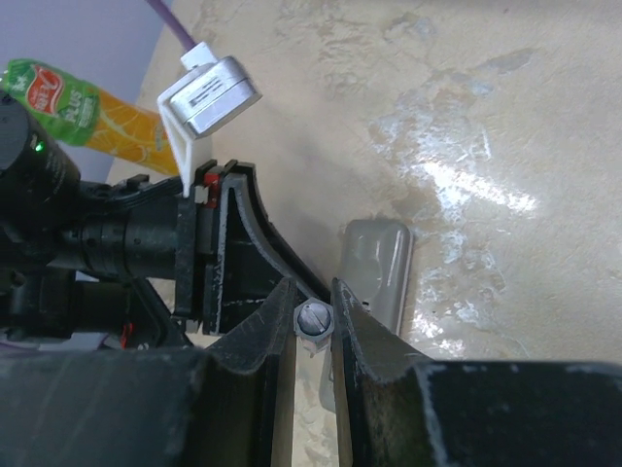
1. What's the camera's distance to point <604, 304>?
18.3 centimeters
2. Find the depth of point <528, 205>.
21.2 centimeters
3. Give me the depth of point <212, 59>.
21.5 centimeters
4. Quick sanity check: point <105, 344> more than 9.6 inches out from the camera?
yes
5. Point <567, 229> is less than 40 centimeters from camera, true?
yes
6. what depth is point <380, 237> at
24.8 centimeters
